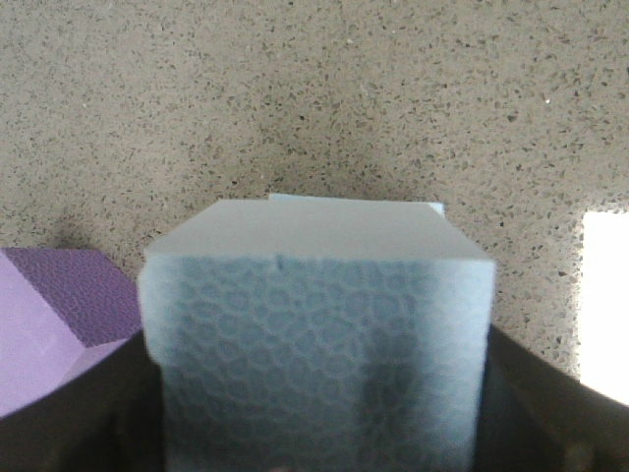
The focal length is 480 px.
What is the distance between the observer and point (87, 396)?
0.073 m

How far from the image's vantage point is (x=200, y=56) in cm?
25.2

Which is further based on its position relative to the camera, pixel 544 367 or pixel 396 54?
pixel 396 54

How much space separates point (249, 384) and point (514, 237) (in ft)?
0.502

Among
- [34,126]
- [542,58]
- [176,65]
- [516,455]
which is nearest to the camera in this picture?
[516,455]

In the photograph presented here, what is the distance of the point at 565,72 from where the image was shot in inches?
7.99

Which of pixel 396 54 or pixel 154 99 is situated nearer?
pixel 396 54

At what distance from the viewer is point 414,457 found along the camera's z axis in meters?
0.084

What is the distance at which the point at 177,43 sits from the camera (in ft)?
0.842

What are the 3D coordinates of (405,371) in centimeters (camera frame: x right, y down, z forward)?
(1.5, 2.6, 8.1)

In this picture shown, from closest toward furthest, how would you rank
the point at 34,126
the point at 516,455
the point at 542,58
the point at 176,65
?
the point at 516,455 < the point at 542,58 < the point at 176,65 < the point at 34,126

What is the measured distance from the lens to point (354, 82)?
228 mm

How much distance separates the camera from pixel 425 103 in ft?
0.713

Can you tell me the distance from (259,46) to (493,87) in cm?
11.4

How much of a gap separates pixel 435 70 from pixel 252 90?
3.51 inches

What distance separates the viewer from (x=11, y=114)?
0.282 metres

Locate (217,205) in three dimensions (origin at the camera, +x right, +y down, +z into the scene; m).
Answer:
(-0.024, -0.002, 0.120)

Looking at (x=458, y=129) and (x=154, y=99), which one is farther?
(x=154, y=99)

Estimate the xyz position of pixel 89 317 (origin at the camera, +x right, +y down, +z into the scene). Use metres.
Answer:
(-0.092, 0.042, 0.199)

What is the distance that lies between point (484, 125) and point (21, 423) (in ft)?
0.638

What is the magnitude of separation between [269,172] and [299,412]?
162 millimetres

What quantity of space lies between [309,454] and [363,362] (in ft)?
0.063

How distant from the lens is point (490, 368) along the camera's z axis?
0.276 feet
